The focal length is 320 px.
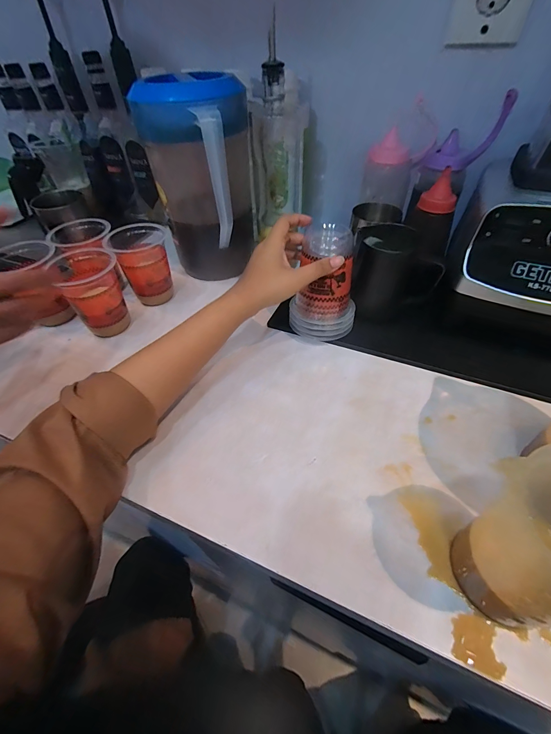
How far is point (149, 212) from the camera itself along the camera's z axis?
0.73m

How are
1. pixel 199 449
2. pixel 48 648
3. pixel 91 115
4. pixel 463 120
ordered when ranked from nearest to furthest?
pixel 48 648 < pixel 199 449 < pixel 463 120 < pixel 91 115

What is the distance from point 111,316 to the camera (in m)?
0.45

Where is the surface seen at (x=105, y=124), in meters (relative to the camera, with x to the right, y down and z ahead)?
(-0.344, -0.493, 0.642)

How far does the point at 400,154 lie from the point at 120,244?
0.44 metres

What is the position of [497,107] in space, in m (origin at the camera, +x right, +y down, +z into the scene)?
(0.308, -0.361, 0.440)

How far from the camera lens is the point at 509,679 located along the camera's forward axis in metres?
0.22

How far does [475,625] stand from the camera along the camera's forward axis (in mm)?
242

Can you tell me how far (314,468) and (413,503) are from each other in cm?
9.9

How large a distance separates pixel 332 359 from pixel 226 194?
26.5 centimetres

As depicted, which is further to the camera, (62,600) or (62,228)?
(62,228)

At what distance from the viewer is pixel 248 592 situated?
3.230ft

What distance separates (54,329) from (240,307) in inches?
13.33

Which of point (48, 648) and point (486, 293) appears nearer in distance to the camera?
point (48, 648)

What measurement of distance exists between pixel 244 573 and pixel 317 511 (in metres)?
0.90

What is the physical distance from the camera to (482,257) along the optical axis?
1.256ft

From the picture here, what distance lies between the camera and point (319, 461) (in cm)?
33.6

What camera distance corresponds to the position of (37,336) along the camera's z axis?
482mm

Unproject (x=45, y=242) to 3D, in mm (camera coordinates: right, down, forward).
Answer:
(-341, -185, 469)

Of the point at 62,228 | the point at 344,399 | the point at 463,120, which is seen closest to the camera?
the point at 344,399

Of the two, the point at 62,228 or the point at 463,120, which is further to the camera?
the point at 62,228

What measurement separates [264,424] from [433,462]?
185 millimetres

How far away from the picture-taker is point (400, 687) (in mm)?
820
